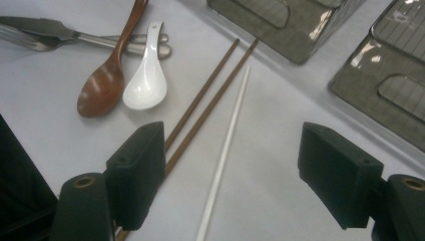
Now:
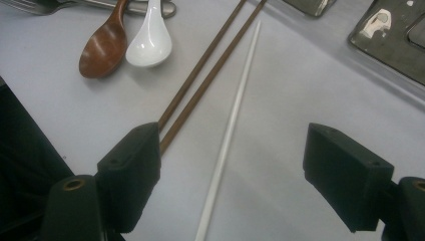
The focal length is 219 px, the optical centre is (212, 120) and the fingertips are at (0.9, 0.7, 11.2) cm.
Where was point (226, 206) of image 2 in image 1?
out of view
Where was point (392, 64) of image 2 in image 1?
[366, 112]
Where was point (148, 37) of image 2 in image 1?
[145, 80]
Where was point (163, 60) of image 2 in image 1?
[158, 103]
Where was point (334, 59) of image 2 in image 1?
[316, 105]
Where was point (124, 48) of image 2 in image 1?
[122, 89]
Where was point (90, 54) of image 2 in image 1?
[88, 94]
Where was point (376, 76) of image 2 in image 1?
[353, 122]
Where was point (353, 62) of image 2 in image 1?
[333, 108]
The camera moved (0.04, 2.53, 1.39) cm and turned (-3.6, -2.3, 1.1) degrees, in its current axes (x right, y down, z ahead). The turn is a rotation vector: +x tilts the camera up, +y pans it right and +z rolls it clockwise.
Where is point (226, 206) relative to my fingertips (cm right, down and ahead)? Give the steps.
Same point in image 1: out of view, so can't triangulate
Depth ≈ 16.7 cm
Right of the camera = (x − centre x) × depth ÷ focal length = (226 − 212) × 16.7 ÷ 219 = 1.1 cm
Down from the camera = (y − centre y) × depth ÷ focal length = (206 − 120) × 16.7 ÷ 219 = 6.6 cm
Offset = (right, down, depth) − fingertips = (1.1, 6.6, 16.7) − (0.9, 0.7, 11.2) = (0.2, 5.9, 5.5) cm
Would closing now pinch that exact spot? no
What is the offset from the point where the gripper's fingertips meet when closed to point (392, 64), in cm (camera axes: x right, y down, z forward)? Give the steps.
Same point in image 1: (366, 112)
Lens distortion: small
Corrected for the turn = (366, 112) rotated by (3.6, 2.3, -1.1) degrees = (380, 95)
Disparity in y = 95 − 64 = 31 px
Pixels from centre = 95 − 120 = -25 px
Depth = (focal length × move down − pixels from centre × move ahead) ÷ disparity = (219 × 2.53 − (-25) × 1.39) ÷ 31 = (554.07 − (-34.75)) ÷ 31 = 588.82 ÷ 31 = 19.0 cm
Right of the camera ≈ 15.8 cm
Down from the camera ≈ -4.9 cm
Offset = (right, down, depth) − fingertips = (15.8, -4.9, 19.0) − (0.9, 0.7, 11.2) = (14.9, -5.6, 7.8) cm
Would closing now pinch that exact spot? no
